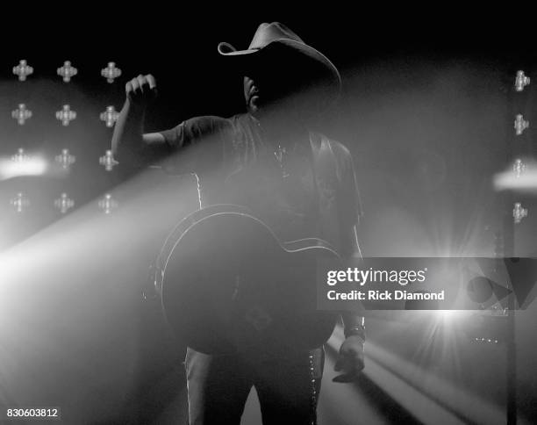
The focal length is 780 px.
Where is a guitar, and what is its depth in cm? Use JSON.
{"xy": [240, 285], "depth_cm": 219.7}
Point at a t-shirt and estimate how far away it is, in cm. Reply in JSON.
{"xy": [269, 175], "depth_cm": 230.4}
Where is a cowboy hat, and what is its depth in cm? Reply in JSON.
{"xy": [289, 50], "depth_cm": 236.2}
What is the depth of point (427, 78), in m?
3.020
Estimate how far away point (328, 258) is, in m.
2.227
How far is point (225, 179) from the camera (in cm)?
228.7
